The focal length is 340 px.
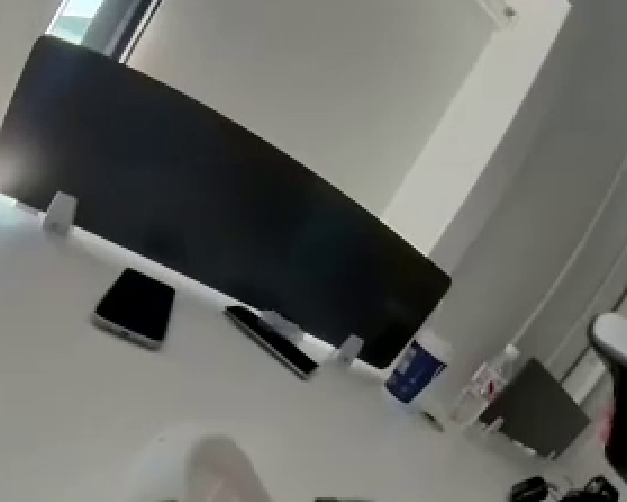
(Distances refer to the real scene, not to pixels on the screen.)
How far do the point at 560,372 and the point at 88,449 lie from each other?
163.3 centimetres

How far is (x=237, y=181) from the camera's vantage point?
493 mm

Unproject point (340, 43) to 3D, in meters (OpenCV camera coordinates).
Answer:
(0.071, -0.471, 0.768)

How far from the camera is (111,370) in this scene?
9.17 inches

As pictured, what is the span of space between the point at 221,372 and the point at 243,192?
0.27 m

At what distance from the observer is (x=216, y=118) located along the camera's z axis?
46.2 cm

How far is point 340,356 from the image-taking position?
637 mm

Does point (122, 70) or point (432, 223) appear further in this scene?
point (432, 223)

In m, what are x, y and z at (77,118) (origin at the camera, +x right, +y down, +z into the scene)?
(-0.302, -0.197, 0.397)

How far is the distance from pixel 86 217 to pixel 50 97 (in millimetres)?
173

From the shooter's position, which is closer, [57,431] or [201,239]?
[57,431]

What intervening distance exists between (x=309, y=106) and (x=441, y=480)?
772mm

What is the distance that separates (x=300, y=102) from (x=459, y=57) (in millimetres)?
468

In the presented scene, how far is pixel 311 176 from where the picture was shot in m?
0.53

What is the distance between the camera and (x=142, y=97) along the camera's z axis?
1.384 ft

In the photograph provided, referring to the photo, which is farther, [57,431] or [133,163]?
[133,163]

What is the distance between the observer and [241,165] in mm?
490

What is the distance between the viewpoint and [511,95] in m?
0.77

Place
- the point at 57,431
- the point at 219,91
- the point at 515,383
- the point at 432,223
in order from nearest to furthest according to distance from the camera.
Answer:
1. the point at 57,431
2. the point at 219,91
3. the point at 432,223
4. the point at 515,383

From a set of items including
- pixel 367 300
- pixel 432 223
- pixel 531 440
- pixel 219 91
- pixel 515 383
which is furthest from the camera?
pixel 531 440

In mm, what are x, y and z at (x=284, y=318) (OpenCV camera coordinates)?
(-49, 114, 572)

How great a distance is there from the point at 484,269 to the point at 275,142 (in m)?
0.59

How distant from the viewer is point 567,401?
3.418 ft
